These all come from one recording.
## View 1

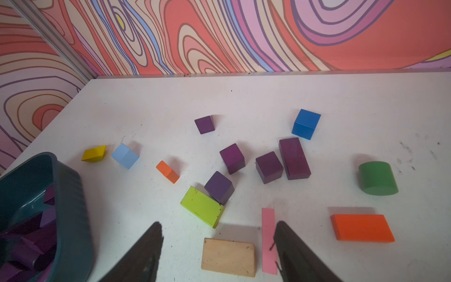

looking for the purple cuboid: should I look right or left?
right
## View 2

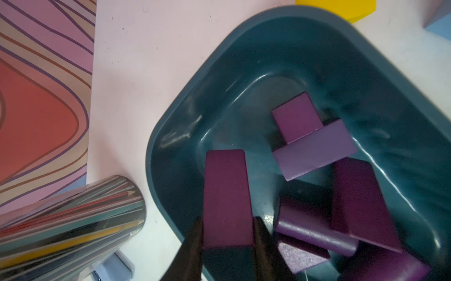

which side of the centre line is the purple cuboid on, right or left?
right
